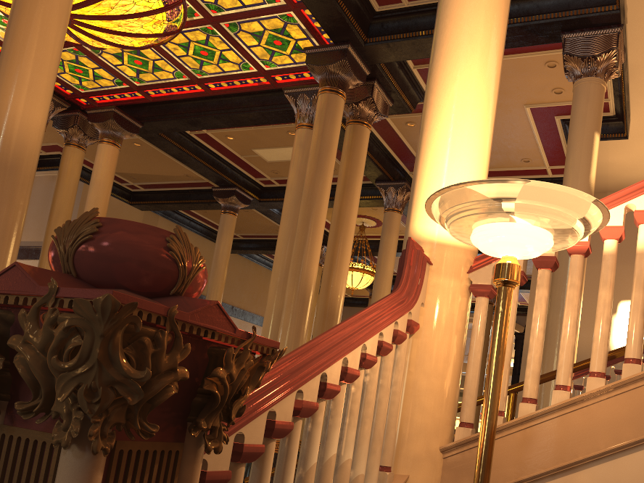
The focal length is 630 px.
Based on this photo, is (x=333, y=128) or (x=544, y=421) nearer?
(x=544, y=421)

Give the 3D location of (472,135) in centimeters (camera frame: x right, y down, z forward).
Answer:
(67, -48, 291)

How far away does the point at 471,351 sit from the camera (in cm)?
268

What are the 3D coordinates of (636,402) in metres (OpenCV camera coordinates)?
(1.23, 0.61, 2.28)

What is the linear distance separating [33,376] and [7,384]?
15cm

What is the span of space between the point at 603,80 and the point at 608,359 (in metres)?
4.11

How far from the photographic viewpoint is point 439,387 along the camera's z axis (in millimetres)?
2610

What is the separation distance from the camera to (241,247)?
1980 centimetres

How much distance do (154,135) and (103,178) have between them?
1.43m

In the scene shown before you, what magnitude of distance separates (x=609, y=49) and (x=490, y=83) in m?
4.88

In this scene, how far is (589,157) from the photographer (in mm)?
6942

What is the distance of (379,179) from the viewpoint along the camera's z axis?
12.5 m

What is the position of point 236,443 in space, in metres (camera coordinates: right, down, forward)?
(-0.21, 0.51, 1.58)

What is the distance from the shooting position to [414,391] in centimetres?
261

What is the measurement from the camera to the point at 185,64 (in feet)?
33.6

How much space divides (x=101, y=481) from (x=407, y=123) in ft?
33.4

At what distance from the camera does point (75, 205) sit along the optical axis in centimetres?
1573

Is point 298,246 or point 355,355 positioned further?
point 298,246

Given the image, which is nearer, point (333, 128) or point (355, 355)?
point (355, 355)

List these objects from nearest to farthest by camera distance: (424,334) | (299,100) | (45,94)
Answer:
(424,334), (45,94), (299,100)

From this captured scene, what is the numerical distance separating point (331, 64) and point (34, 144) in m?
4.58

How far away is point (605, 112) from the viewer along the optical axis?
30.7ft

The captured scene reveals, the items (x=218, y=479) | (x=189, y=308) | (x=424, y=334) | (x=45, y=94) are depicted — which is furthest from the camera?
(x=45, y=94)
